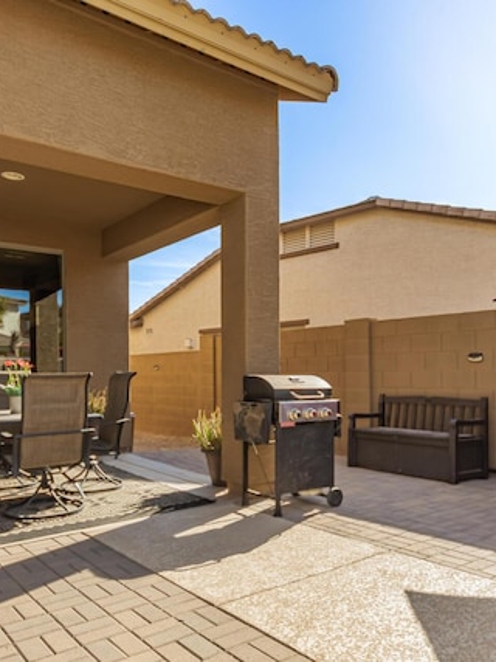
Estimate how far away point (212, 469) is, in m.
5.195
